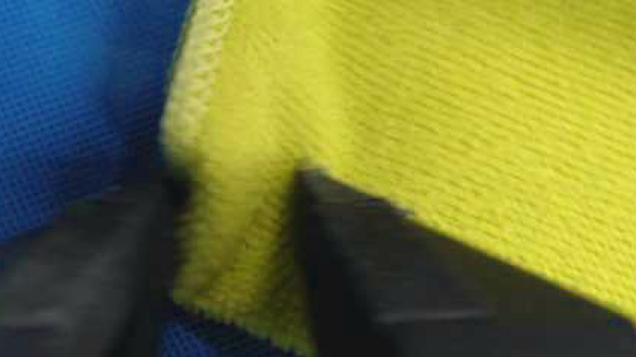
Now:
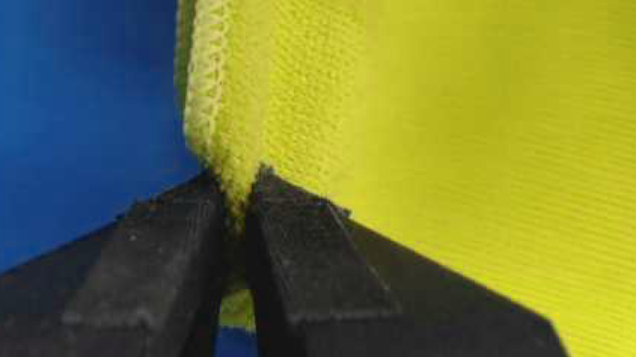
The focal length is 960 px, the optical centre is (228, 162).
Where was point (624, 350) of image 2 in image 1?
out of view
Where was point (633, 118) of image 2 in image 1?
out of view
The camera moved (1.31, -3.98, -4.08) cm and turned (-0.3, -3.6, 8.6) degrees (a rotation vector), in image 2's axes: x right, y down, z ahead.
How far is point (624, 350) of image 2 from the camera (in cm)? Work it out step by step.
Same point in image 1: out of view, so can't triangulate
Estimated depth ≈ 17.4 cm
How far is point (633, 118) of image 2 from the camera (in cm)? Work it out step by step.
Same point in image 1: out of view, so can't triangulate
Estimated depth ≈ 17.5 cm
